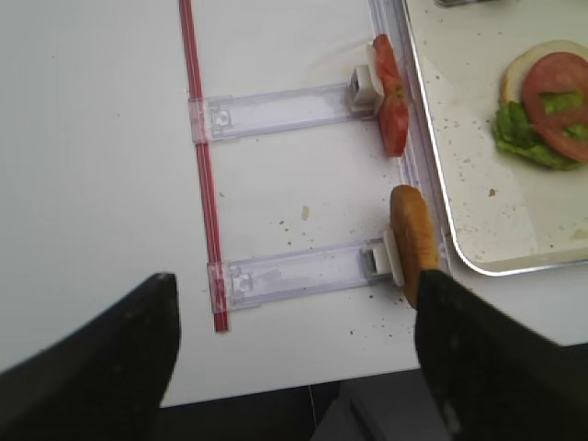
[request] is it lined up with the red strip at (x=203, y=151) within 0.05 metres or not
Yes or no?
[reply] No
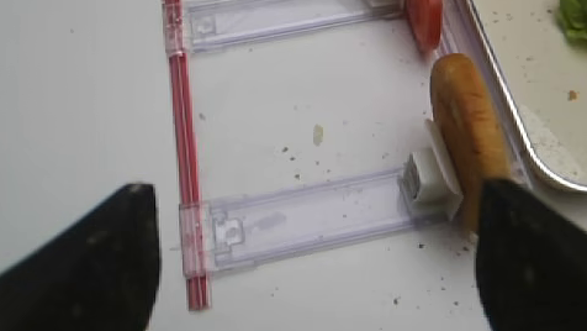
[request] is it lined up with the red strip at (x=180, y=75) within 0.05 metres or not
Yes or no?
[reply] No
